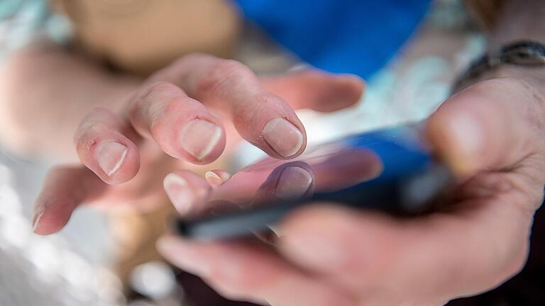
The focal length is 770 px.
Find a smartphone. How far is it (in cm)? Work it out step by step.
Position in the image: (326, 180)
Edge pixels: (177, 221), (436, 159)
Size in pixels = sqrt((436 - 177)^2 + (221 - 159)^2) = 266 px
Real size: about 10.5 cm
Distance = focal length * real size / size in pixels = 770 * 10.5 / 266 = 30.4 cm
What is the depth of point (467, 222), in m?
0.306
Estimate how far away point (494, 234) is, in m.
0.309
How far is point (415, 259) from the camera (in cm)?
28.4
